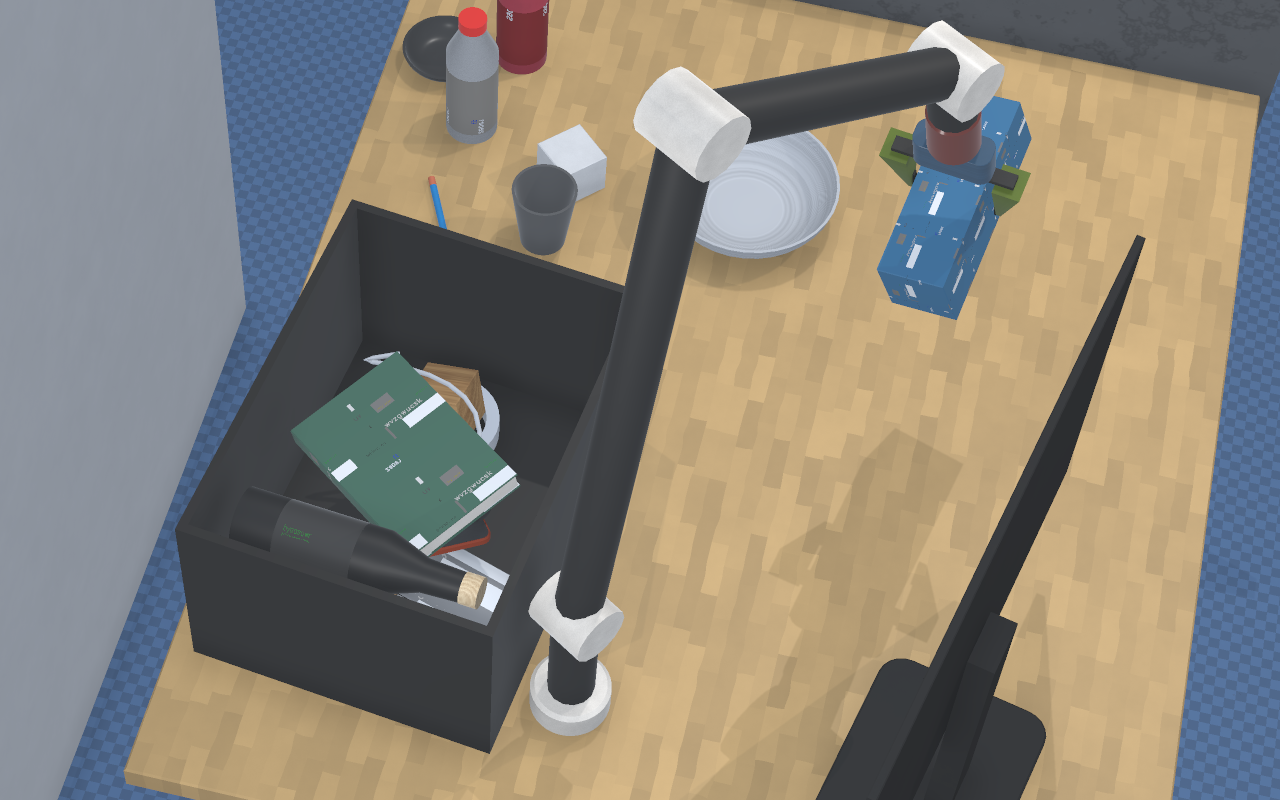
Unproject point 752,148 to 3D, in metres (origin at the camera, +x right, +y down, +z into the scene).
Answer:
(0.121, -0.271, 2.985)

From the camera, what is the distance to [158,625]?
3.61m

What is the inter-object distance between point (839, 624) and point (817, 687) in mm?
74

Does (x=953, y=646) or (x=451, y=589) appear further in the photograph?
(x=451, y=589)

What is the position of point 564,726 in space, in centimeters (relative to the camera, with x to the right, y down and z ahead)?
(-7.0, 30.3, 257.1)

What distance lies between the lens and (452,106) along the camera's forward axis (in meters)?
2.95

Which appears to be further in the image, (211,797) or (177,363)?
(177,363)

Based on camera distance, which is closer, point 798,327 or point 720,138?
point 720,138

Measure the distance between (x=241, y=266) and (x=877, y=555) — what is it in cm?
139.8

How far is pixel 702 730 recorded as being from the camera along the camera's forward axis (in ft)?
8.53

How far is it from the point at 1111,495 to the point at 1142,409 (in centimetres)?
11.4

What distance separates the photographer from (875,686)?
8.619 feet

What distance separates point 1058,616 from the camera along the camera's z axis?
2.69 metres

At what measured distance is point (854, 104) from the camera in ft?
7.01

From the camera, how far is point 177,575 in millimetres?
3657

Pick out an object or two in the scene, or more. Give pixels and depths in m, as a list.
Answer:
- book (405, 456): 2.554 m
- bottle (348, 548): 2.454 m

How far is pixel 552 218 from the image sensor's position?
284.3 centimetres

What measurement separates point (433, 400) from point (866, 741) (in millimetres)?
516
